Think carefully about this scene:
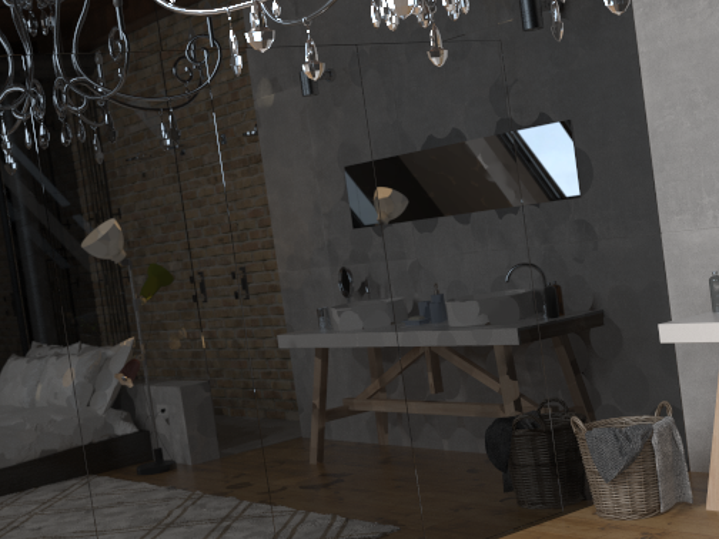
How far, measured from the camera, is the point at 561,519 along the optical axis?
5.23 m

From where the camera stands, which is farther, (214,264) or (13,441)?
(214,264)

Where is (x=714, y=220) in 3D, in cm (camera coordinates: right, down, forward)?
(154, -21, 551)

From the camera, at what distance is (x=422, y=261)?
4916 millimetres

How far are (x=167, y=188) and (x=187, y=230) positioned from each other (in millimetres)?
156

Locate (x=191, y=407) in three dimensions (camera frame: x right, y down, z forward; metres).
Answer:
(-0.57, 0.47, 4.28)

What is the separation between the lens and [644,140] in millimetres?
5724

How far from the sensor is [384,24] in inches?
192

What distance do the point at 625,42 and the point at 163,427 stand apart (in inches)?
111

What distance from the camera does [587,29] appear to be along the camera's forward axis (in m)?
5.54

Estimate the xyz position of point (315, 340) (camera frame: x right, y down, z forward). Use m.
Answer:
(-0.16, 0.26, 4.60)

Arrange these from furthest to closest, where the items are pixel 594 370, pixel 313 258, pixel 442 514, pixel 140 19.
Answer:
pixel 594 370 → pixel 442 514 → pixel 313 258 → pixel 140 19

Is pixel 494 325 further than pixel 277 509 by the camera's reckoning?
Yes

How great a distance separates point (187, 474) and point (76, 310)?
0.68 m

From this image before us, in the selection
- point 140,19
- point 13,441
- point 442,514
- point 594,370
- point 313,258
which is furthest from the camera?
point 594,370

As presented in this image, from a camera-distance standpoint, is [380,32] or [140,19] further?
[380,32]

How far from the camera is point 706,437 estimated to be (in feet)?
18.7

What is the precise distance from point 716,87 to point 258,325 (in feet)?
7.62

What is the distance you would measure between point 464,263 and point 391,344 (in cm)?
49

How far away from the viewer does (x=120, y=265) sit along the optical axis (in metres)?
4.15

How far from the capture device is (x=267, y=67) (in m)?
4.54

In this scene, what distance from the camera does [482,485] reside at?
5035 mm

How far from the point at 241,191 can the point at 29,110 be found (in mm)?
803
